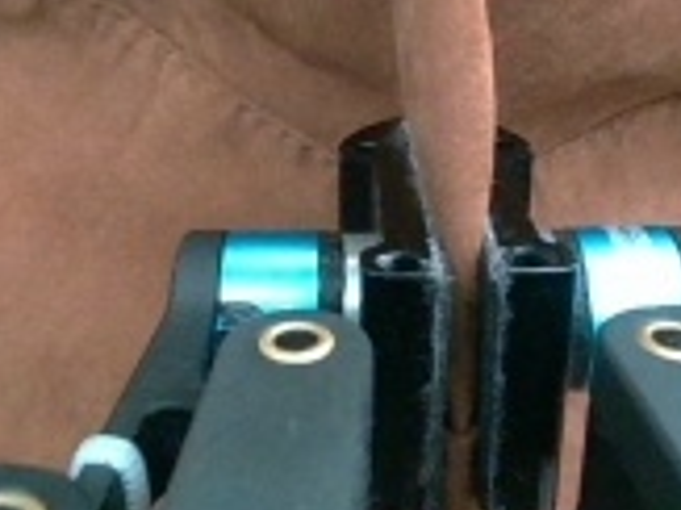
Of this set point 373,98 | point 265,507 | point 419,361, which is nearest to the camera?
point 265,507

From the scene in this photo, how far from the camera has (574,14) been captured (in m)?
0.109

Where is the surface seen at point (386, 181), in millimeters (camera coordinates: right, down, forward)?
(5, -8, 102)

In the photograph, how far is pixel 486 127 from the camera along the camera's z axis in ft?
0.305

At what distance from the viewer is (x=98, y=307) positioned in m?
0.122

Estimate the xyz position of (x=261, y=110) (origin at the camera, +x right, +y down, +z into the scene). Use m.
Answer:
(-0.011, -0.020, 0.123)

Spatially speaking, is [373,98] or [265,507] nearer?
[265,507]

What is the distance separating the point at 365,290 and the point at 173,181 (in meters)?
0.044

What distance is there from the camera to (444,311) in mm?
91

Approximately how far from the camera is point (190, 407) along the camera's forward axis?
0.247 ft

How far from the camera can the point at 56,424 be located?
12.1cm

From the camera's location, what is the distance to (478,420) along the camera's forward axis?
0.097 meters

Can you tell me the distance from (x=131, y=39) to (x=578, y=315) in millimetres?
69

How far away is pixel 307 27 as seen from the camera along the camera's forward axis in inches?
4.32

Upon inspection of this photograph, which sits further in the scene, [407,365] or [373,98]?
[373,98]

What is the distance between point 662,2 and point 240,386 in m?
0.075

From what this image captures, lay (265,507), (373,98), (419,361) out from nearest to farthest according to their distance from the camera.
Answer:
(265,507) → (419,361) → (373,98)

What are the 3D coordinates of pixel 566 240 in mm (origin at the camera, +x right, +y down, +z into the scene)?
(23, -2, 91)

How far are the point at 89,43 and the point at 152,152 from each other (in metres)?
0.017

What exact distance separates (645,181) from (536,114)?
1.9 cm

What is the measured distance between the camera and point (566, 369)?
8.9 cm
